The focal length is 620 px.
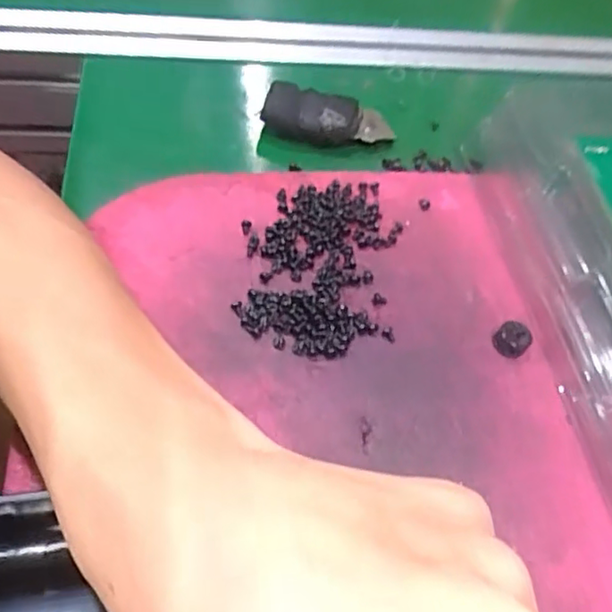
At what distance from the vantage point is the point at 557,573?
228 millimetres

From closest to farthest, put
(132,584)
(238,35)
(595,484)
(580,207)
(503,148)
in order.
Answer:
(132,584) → (595,484) → (580,207) → (503,148) → (238,35)

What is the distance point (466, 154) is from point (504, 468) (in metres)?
0.176

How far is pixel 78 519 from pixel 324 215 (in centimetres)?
18.9

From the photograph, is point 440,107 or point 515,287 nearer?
point 515,287

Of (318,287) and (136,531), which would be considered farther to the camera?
(318,287)

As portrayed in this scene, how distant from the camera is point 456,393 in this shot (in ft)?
0.867

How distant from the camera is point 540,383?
0.268 meters

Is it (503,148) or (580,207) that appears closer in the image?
(580,207)

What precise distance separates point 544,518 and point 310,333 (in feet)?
0.377

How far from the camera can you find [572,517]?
239 millimetres

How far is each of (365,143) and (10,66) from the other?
221 mm

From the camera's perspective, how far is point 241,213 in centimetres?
29.4

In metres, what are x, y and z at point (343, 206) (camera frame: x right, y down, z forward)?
(0.018, -0.049, 0.302)

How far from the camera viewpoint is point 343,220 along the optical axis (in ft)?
0.976

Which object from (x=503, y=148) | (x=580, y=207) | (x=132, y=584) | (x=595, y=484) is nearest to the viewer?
(x=132, y=584)

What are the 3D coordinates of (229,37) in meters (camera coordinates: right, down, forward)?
(-0.048, -0.170, 0.385)

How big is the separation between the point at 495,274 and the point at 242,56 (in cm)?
21.3

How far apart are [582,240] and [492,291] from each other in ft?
0.146

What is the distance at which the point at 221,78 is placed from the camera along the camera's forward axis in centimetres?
35.6

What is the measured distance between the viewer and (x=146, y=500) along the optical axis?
139 millimetres

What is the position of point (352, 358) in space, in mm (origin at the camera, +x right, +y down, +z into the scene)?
(20, 22, 264)

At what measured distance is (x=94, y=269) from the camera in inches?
8.12
